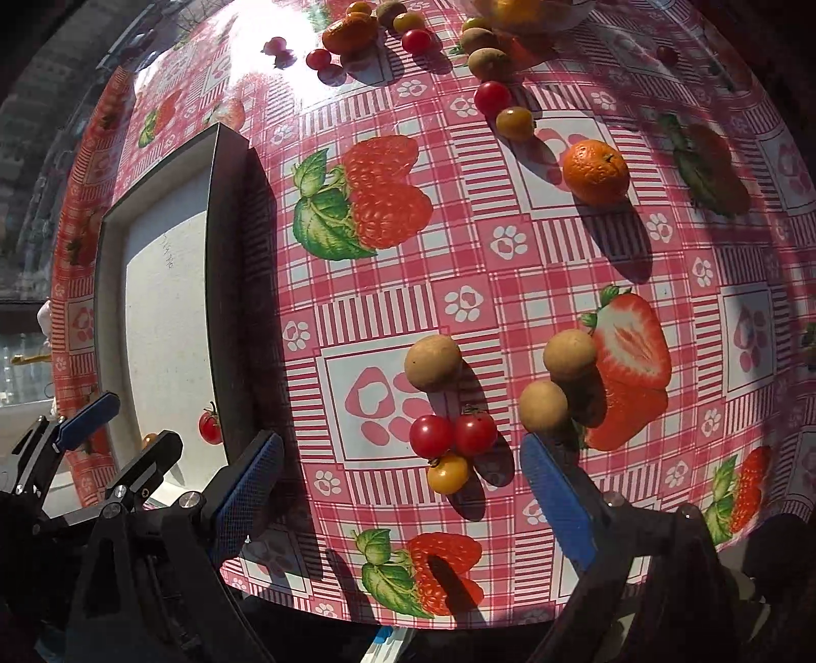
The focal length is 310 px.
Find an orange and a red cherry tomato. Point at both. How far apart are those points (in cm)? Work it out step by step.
Orange: at (596, 173), depth ≈ 10.8 cm
Red cherry tomato: at (432, 433), depth ≈ 14.6 cm
Offset across the image ≈ 14.3 cm
Depth offset = 14.6 - 10.8 = 3.8 cm
Distance = sqrt(offset across the image^2 + depth offset^2) = sqrt(14.3^2 + 3.8^2) = 14.8 cm
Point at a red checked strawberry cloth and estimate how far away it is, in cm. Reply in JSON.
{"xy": [401, 224], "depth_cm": 16.0}
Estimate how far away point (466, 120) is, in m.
0.146
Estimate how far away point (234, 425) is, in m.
0.165
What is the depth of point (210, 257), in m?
0.154
